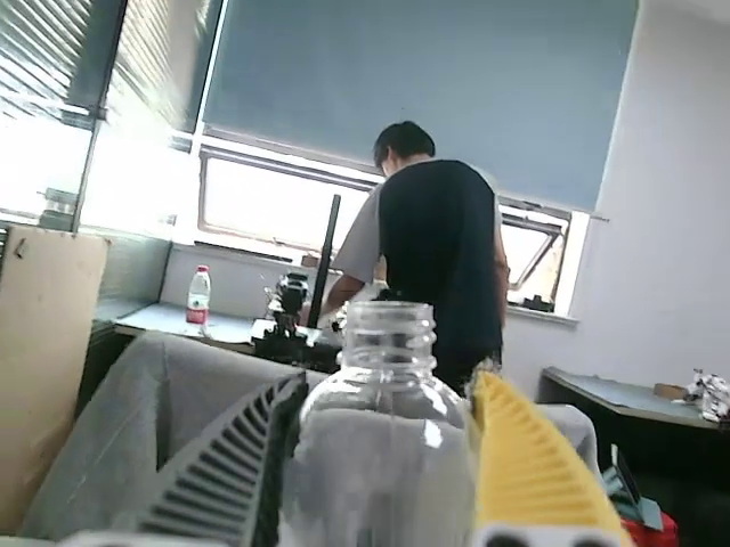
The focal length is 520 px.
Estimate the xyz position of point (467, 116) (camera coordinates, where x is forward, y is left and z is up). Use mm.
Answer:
(2222, -481, 660)

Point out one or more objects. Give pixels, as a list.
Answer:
- uncapped clear bottle (388, 341)

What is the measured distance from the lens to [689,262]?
8.240 ft

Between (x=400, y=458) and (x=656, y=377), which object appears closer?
(x=400, y=458)

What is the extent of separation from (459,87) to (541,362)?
1306 mm

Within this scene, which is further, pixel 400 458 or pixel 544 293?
pixel 544 293

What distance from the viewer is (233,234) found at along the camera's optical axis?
2.26 m

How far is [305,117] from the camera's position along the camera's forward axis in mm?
2132

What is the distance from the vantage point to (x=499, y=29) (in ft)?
7.19

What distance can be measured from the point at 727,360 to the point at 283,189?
235.0 cm

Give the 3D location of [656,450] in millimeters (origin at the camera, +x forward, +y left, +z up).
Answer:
(1915, -1114, -667)

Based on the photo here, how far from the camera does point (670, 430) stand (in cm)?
191.2

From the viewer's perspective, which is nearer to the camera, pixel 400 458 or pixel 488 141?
pixel 400 458

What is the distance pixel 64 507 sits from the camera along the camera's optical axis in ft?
1.45

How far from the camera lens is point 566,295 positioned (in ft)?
7.96

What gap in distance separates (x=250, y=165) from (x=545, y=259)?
1429 mm

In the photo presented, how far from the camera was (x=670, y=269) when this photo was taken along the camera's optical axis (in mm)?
2499

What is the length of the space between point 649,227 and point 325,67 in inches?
66.00
